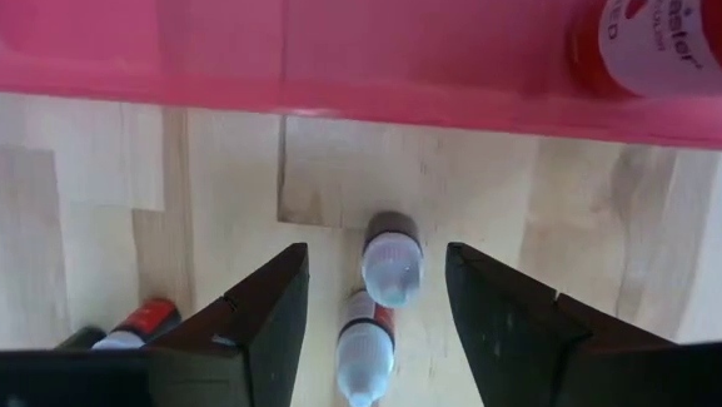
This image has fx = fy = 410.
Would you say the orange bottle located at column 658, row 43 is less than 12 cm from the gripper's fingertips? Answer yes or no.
Yes
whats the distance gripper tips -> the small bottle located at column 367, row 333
1.1 in
